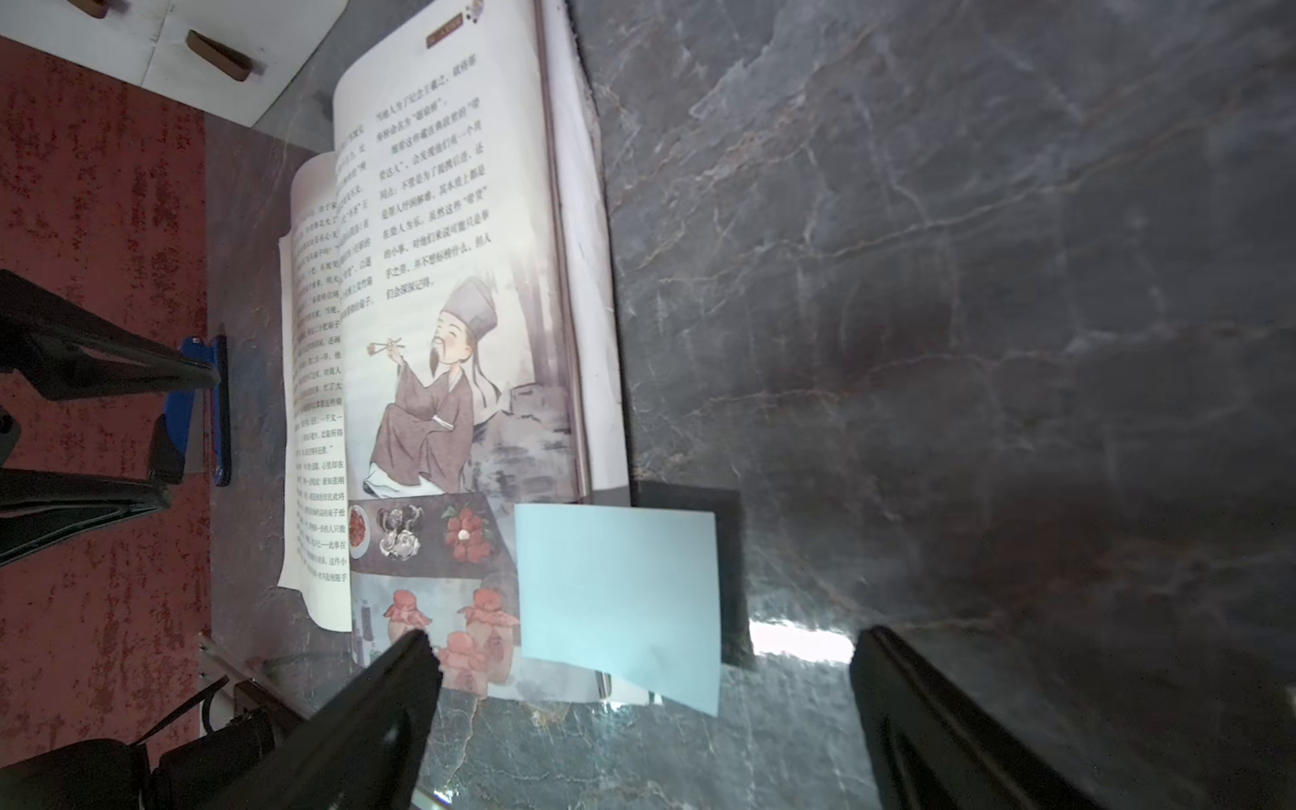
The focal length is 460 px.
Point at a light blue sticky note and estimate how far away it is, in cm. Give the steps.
Pixel: (618, 578)
Endpoints: (613, 676), (621, 508)
Size in the image = √((621 − 613)² + (676 − 508)²) = 168 px
Real size ≈ 5.4 cm
Distance from the camera = focal length × real size ÷ size in the image = 460 × 5.4 ÷ 168 = 14.8 cm
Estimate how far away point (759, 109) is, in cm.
13.7
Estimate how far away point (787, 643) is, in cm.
12.8
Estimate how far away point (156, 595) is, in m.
0.555
